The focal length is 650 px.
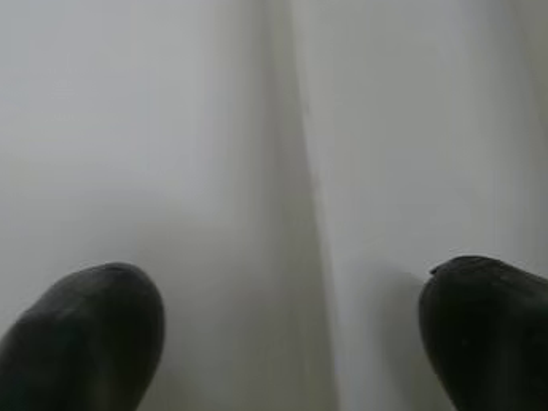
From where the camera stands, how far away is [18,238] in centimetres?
13.9

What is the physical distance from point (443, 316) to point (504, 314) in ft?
0.047

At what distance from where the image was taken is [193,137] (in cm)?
13.9

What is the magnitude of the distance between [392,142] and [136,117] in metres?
0.056

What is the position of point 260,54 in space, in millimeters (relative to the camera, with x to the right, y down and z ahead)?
(-3, -34, 148)

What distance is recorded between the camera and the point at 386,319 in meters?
0.111

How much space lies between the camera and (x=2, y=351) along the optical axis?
2.62 inches

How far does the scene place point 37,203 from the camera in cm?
14.2

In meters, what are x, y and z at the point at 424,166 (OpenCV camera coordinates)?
(0.029, -0.007, 0.129)

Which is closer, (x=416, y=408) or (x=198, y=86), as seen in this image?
(x=416, y=408)

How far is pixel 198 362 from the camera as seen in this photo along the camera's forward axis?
0.374 ft

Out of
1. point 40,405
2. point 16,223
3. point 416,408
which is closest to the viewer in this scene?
point 40,405

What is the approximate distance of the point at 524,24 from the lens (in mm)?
133

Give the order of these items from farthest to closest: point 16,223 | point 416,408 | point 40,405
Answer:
point 16,223 > point 416,408 > point 40,405

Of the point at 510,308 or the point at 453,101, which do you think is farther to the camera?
the point at 453,101

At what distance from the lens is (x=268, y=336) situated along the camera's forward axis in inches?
4.49

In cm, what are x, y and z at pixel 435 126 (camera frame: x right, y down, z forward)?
(3.2, -1.6, 13.3)

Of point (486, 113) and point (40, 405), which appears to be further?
point (486, 113)

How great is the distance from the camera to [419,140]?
13.2cm

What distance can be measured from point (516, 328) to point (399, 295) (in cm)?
3.8

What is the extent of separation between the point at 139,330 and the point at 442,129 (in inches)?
2.96

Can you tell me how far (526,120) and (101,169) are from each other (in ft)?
0.286
